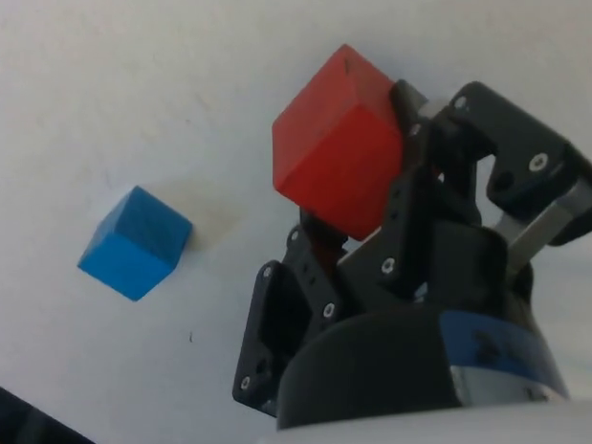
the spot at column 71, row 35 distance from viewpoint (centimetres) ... 34.1
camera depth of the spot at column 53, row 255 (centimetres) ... 46.3
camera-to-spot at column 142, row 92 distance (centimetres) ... 36.0
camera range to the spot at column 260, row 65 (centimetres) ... 34.1
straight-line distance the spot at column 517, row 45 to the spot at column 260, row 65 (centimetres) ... 14.3
